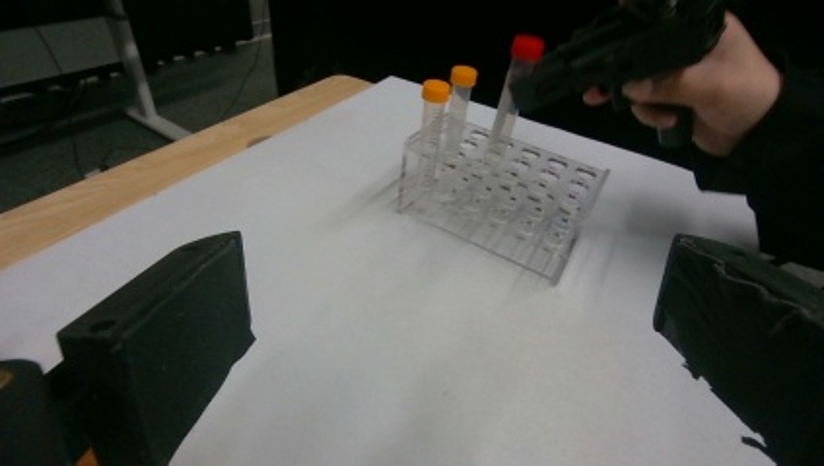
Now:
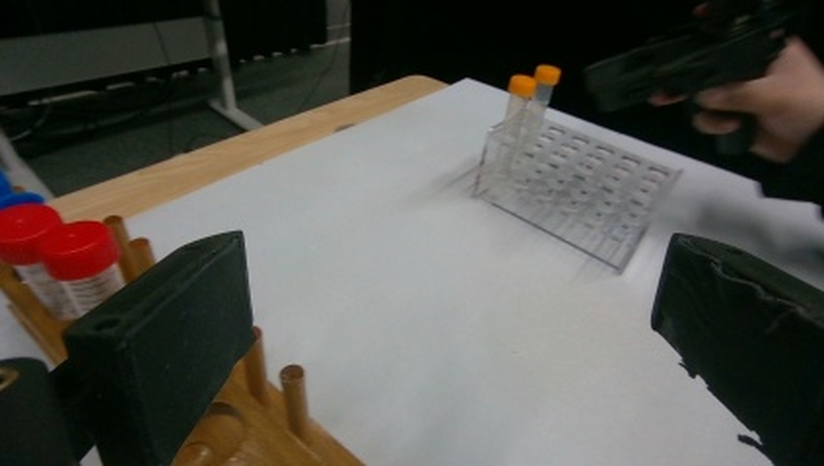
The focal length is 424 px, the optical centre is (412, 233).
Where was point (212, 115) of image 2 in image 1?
[131, 125]
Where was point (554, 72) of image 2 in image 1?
[471, 73]
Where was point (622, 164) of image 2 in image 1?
[549, 167]
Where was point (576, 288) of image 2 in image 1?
[510, 306]
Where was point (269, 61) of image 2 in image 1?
[191, 61]
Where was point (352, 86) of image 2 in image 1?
[280, 86]
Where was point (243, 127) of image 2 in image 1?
[167, 136]
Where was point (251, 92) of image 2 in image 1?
[174, 96]
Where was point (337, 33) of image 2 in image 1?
[261, 29]
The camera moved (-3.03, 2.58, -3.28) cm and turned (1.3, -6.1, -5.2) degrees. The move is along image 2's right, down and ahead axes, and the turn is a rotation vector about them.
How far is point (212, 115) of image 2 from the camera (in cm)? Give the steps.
In image 1: (131, 125)
Lens distortion: small
Corrected for the turn = (131, 125) rotated by (-1.3, 6.1, 5.2) degrees = (203, 120)
Parallax in x = 203 − 212 = -9 px, too small to triangulate
Depth by eye ≈ 180.1 cm
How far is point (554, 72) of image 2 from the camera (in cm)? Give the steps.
In image 1: (471, 73)
Lens distortion: small
Corrected for the turn = (471, 73) rotated by (-1.3, 6.1, 5.2) degrees = (531, 89)
Parallax in x = 531 − 554 = -23 px
Pixels from centre = 531 − 412 = 119 px
Depth = (focal length × move right − pixels from centre × move ahead) / parallax = (424 × (-3.03) − 119 × (-3.28)) / (-23) = (-1284.72 − (-390.32)) / (-23) = -894.4 / (-23) = 38.9 cm
